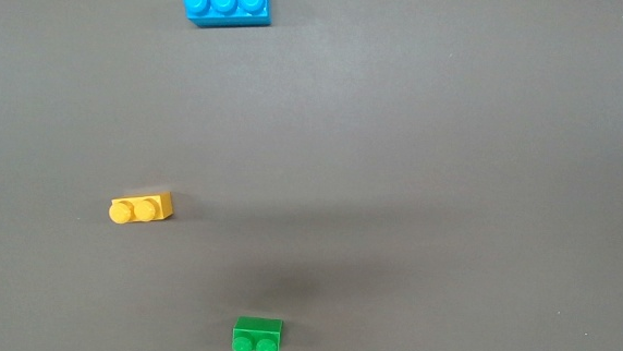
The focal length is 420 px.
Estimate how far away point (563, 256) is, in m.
0.576
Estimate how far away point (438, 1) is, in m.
0.517
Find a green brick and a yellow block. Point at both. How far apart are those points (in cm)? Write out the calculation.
Green brick: at (255, 334), depth ≈ 56.1 cm
Yellow block: at (144, 208), depth ≈ 51.6 cm
Offset in the image plane ≈ 21.2 cm
Depth offset = 56.1 − 51.6 = 4.5 cm
Total distance = √(offset in the image plane² + depth offset²) = √(21.2² + 4.5²) = 21.7 cm
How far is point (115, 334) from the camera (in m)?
0.606
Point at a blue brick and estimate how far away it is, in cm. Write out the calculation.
Pixel: (214, 7)
Edges: (185, 7), (269, 5)
Size in the image = √((269 − 185)² + (7 − 5)²) = 84 px
Physical size ≈ 9.5 cm
Distance from the camera = focal length × physical size ÷ size in the image = 420 × 9.5 ÷ 84 = 47.5 cm
